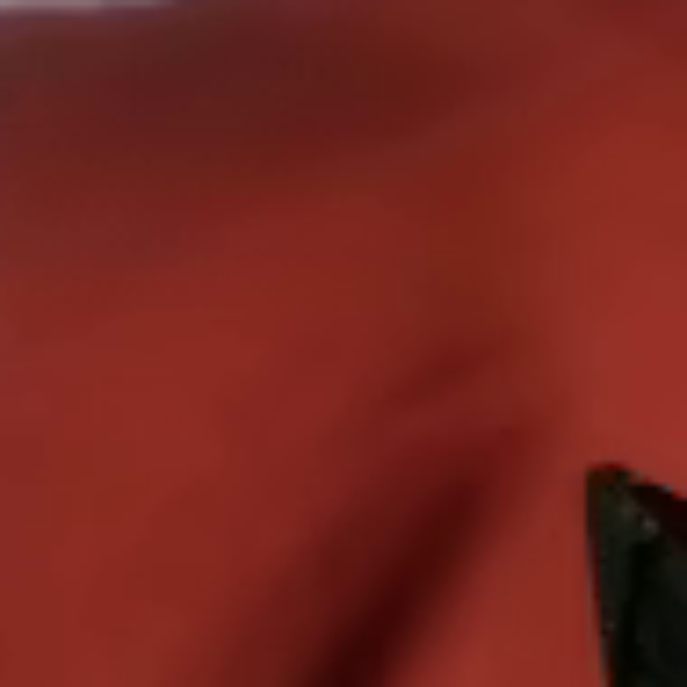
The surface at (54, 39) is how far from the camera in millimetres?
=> approx. 303 millimetres
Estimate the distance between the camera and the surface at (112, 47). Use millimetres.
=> approx. 308 millimetres
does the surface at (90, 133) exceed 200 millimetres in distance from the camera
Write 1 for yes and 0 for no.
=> 1
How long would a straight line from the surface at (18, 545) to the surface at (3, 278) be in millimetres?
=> approx. 53 millimetres
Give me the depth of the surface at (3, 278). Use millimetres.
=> approx. 314 millimetres
